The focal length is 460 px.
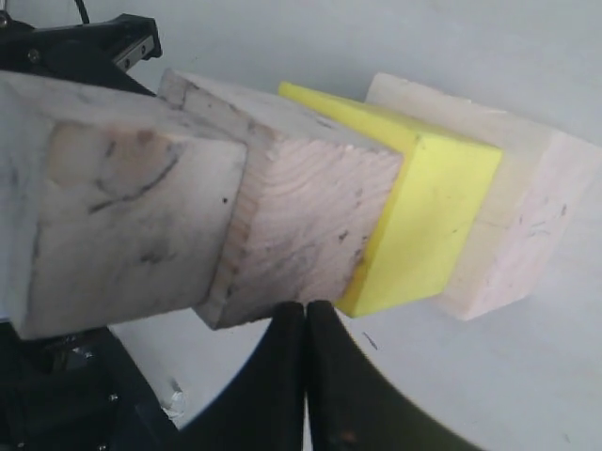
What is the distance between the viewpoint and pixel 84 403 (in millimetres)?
499

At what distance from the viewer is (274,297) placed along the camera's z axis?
113 mm

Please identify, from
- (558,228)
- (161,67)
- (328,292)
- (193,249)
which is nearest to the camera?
(193,249)

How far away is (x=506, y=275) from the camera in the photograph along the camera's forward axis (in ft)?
0.626

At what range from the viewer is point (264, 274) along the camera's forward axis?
10.7 cm

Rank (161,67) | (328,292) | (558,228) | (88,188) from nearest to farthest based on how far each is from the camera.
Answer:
(88,188) < (328,292) < (558,228) < (161,67)

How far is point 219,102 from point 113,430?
21.56 inches

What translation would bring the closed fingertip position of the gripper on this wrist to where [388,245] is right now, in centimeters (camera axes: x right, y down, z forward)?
(2.4, -2.3, 1.6)

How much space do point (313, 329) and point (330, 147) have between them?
0.040 meters

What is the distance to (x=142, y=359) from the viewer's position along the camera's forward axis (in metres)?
0.531

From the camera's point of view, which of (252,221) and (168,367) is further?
(168,367)

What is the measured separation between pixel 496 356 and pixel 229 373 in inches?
9.66

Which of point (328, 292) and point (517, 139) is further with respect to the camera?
point (517, 139)

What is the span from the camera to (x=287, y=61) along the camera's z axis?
35.4cm

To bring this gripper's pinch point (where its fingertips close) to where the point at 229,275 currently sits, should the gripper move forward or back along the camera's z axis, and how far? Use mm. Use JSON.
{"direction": "back", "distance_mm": 19}

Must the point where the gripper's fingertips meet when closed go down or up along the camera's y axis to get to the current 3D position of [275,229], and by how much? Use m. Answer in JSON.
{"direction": "up", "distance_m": 0.029}

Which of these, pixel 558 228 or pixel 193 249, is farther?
pixel 558 228

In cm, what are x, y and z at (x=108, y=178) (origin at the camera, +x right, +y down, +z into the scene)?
(-3.1, -0.5, 7.7)

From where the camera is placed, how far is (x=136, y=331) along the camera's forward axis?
1.768 feet

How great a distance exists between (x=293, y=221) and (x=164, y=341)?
438mm

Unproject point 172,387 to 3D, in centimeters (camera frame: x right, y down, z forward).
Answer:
(-13.2, 18.7, 48.5)

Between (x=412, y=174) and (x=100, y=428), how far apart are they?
0.526 m

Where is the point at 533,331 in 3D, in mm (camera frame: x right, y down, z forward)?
(118, 62, 236)

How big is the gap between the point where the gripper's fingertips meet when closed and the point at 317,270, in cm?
1.8

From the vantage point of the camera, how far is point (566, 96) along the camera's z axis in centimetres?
22.3

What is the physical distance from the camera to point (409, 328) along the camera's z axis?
28.5cm
